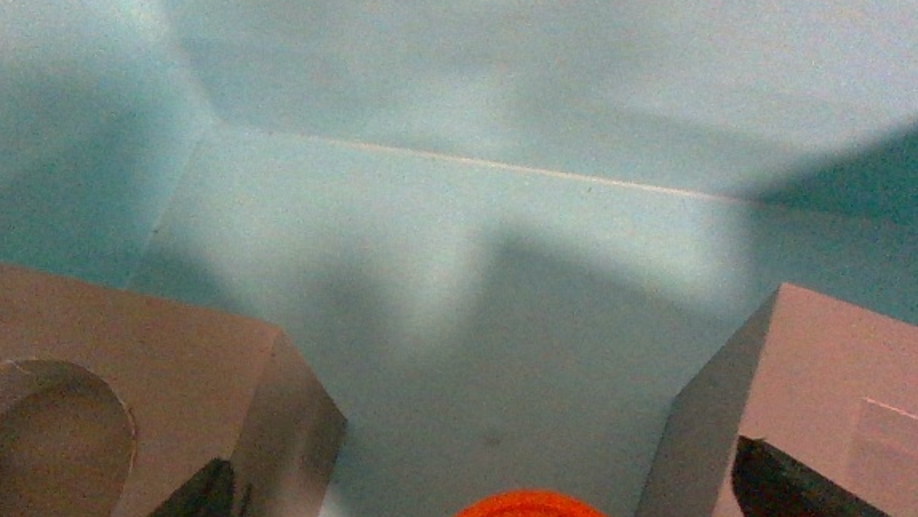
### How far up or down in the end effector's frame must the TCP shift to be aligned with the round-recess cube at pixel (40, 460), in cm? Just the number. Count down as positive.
2.6

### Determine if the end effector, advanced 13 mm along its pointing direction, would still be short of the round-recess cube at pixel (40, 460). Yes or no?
yes

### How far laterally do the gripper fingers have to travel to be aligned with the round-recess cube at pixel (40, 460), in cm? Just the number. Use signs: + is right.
-8.8

